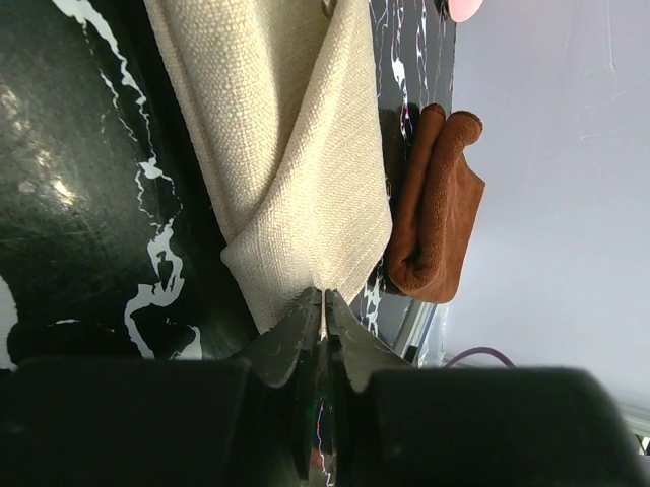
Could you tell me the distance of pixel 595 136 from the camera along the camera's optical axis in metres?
0.43

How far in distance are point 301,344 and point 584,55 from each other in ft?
1.48

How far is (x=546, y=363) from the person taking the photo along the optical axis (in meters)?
0.64

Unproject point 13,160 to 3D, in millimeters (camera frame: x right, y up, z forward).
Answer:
(-56, 16, 70)

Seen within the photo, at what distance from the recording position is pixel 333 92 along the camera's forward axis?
11.6 cm

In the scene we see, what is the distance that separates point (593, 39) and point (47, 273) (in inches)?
18.98

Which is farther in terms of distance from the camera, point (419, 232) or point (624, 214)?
point (624, 214)

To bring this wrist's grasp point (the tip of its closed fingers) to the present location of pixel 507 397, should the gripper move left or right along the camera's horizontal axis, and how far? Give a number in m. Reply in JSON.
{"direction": "right", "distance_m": 0.017}

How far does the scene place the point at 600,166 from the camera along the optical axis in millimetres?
443

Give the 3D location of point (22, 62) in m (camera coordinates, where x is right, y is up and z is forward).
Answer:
(-0.054, 0.033, 0.069)

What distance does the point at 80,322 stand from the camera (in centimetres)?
8.7

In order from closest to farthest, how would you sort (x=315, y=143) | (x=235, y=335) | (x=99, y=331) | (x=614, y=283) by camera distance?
(x=99, y=331)
(x=315, y=143)
(x=235, y=335)
(x=614, y=283)

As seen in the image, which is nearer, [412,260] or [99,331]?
[99,331]

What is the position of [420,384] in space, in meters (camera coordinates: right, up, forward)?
(0.008, -0.011, 0.033)

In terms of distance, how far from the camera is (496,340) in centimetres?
66.4

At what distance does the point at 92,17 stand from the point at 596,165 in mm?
511

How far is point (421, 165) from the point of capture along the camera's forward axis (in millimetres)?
293

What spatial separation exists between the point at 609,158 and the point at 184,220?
488 millimetres

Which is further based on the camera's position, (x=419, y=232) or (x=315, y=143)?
(x=419, y=232)

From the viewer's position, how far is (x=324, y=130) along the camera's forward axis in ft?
0.39

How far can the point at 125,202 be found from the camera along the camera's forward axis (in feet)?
0.30

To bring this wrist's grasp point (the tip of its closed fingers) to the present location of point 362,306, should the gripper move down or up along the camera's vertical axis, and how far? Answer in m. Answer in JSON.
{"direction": "down", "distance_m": 0.021}

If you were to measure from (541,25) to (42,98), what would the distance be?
456 millimetres

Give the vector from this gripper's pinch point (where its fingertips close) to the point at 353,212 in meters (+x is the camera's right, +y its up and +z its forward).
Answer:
(0.013, 0.033, 0.005)

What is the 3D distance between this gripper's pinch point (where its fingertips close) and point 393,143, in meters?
0.15

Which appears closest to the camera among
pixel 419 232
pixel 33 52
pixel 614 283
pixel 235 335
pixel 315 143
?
pixel 33 52

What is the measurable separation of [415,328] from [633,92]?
0.33 meters
